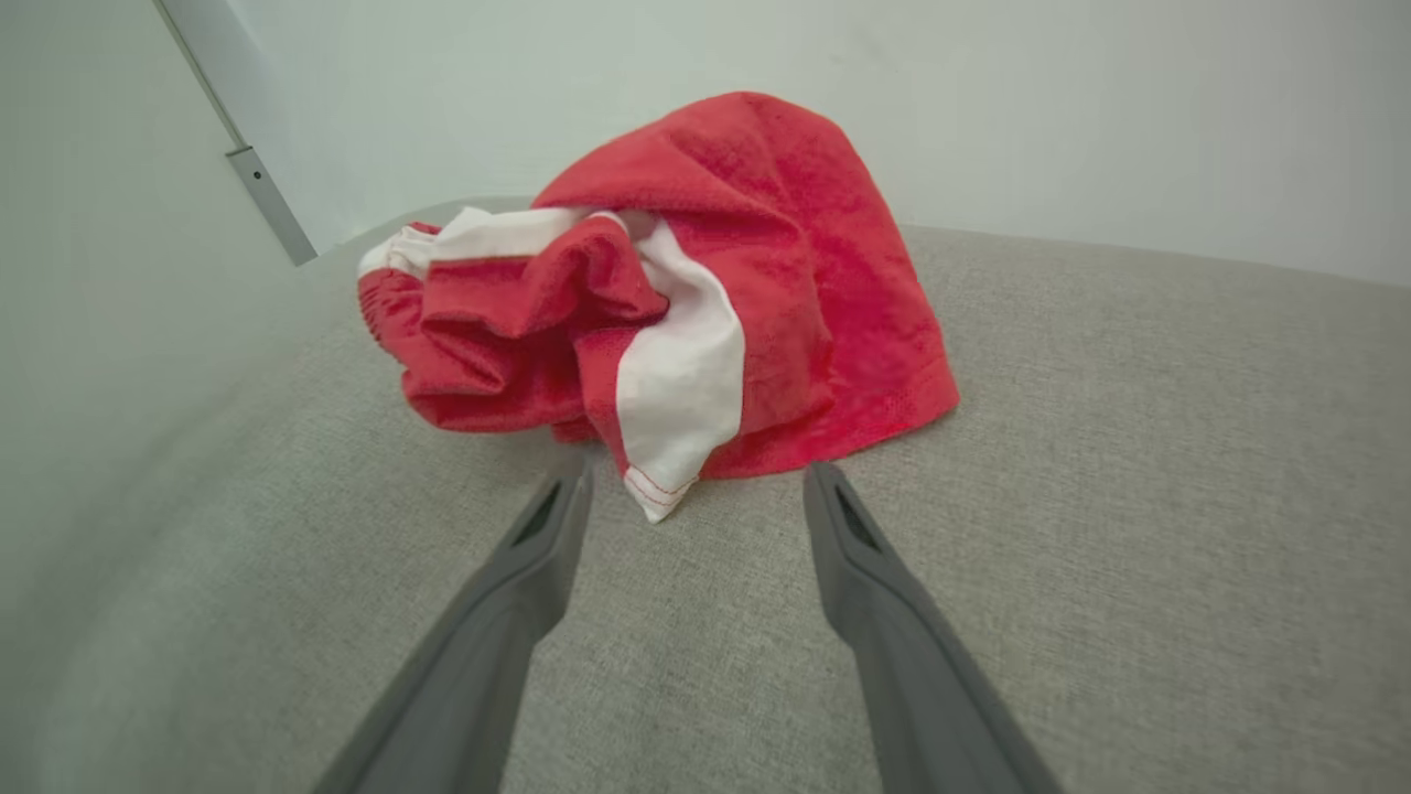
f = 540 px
Question: What's the actual width across the garment, in centimeters? Answer in a sentence.
Answer: The physical width of the garment comes out to 11.6 cm.

Question: Compute the real length of the garment. Report lengths in centimeters. Answer in a sentence.
Answer: Lengthwise, the garment comes in at around 17.7 cm.

Question: How far from the camera would you say the garment is, in centimeters? Answer in a sentence.
Answer: The distance between the camera and the garment comes out to 16.3 cm.

